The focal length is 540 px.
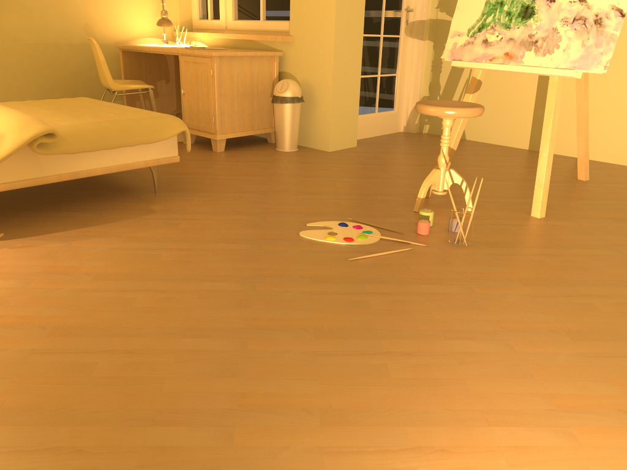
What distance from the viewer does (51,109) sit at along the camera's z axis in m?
3.01

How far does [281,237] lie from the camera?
2453 millimetres

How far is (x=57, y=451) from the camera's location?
1.18 m

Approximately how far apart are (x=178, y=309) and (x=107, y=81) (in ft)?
9.69

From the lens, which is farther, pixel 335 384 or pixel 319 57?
pixel 319 57

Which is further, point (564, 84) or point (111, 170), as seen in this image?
point (564, 84)

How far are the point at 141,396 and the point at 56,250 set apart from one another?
1.12 metres

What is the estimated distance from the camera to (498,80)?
4.62 metres

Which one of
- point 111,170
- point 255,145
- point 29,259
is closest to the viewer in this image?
point 29,259

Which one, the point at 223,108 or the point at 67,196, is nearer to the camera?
the point at 67,196

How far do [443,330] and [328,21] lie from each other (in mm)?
2924

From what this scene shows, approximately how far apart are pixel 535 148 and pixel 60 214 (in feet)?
12.1

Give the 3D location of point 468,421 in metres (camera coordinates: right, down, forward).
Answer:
(0.38, 0.45, 1.31)

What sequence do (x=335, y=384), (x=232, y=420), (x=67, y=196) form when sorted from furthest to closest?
(x=67, y=196) → (x=335, y=384) → (x=232, y=420)

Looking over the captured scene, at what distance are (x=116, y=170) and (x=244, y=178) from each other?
2.82 feet

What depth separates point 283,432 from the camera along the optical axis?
1259 mm

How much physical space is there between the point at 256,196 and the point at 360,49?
1.82 metres

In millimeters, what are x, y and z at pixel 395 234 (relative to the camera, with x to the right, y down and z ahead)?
(384, -1, 2530)

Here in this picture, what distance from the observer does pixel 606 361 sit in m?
1.58

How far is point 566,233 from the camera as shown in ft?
8.60

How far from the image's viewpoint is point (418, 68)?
499cm

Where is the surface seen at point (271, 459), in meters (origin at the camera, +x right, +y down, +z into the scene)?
(-0.09, 0.49, 1.18)

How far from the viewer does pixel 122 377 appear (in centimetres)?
143
